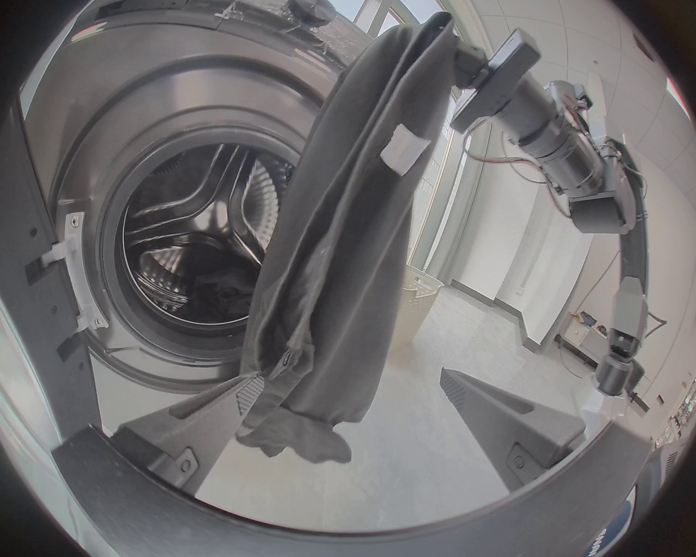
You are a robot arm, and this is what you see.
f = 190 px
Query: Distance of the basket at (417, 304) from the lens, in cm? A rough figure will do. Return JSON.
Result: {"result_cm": 76}
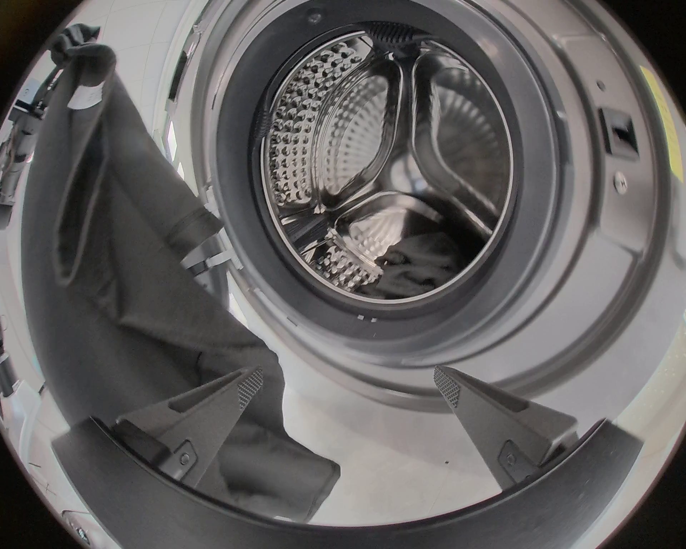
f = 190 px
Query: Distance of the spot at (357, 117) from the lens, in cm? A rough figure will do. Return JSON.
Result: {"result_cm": 34}
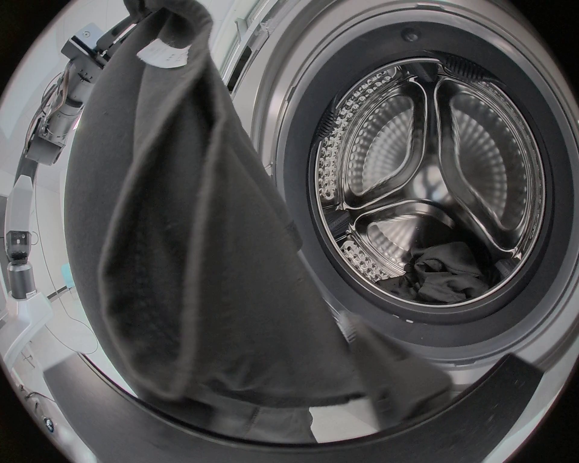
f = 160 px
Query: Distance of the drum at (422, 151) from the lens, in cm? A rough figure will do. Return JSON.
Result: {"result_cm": 25}
